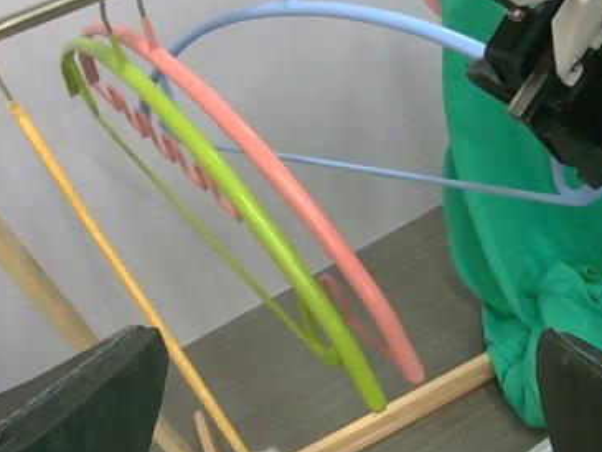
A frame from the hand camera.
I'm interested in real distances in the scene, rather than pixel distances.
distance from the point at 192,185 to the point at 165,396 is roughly 0.286 m
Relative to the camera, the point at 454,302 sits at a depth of 0.842 m.
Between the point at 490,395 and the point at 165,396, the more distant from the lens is the point at 165,396.
